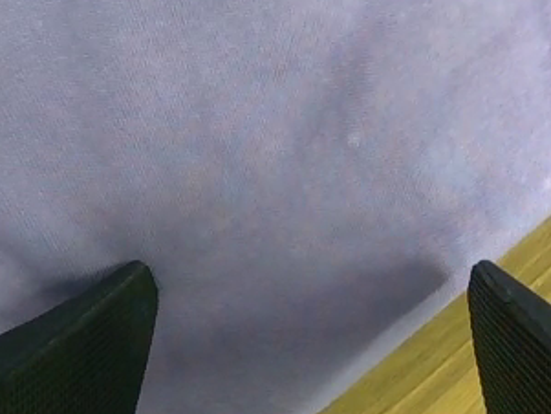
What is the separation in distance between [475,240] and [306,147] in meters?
0.05

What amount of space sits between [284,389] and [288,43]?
7.9 centimetres

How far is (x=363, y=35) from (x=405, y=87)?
0.01 m

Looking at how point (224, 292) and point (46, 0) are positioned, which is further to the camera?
point (224, 292)

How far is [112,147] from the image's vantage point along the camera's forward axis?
0.14 m

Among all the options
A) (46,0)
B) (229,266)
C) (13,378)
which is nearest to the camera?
(13,378)

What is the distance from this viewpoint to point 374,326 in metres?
0.17

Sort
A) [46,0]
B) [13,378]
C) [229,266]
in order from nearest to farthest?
[13,378], [46,0], [229,266]

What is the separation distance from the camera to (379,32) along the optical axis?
152 millimetres

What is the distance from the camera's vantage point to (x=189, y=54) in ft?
0.46

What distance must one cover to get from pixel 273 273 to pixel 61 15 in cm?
6.8

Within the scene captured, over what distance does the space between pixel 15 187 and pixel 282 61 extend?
5.6 cm

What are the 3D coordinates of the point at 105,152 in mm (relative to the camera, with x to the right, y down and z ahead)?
(-32, -10, 138)

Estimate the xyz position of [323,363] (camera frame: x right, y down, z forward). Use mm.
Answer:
(11, 37, 170)

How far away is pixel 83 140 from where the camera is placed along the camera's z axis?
136mm

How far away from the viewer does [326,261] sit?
0.16m

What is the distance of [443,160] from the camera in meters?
0.16

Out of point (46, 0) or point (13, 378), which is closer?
point (13, 378)

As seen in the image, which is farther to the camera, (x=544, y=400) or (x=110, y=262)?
(x=110, y=262)

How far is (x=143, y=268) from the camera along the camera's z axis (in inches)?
5.78

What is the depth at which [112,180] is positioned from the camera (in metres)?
0.14

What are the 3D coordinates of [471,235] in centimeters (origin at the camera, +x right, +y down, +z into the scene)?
(4.7, 0.7, 16.8)

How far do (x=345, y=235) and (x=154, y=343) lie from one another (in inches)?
1.85
